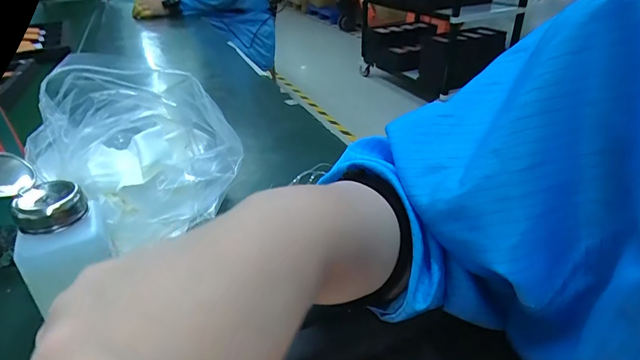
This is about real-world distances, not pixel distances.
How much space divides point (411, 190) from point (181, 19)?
1.44 metres

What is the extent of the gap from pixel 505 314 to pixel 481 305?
14mm

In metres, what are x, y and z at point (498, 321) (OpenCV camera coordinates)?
(0.107, 0.085, 0.232)

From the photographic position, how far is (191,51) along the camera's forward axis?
1478 mm

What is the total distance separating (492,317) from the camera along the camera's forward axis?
231 millimetres

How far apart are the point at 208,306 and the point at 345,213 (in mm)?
96

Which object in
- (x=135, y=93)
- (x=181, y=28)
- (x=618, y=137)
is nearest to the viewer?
(x=618, y=137)

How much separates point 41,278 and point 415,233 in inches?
9.07

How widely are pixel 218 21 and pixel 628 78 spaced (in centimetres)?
143.1

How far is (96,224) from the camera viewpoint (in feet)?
0.87

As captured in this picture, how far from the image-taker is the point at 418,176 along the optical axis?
214 millimetres

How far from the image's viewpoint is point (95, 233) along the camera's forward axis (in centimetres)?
25.6

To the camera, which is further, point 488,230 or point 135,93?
point 135,93

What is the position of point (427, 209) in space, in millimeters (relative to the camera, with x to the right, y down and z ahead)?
(57, 16, 203)

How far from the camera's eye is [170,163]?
0.35 meters

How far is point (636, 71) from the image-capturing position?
14.5 cm

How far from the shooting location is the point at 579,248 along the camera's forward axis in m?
0.18

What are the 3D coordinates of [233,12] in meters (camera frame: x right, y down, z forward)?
(-0.346, -0.668, 1.543)

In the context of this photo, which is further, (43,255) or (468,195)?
(43,255)

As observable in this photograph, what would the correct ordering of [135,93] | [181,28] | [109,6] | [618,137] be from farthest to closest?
[109,6] → [181,28] → [135,93] → [618,137]

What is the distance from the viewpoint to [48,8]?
2122mm

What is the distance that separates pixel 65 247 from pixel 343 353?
7.50 inches

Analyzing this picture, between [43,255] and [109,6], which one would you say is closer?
[43,255]
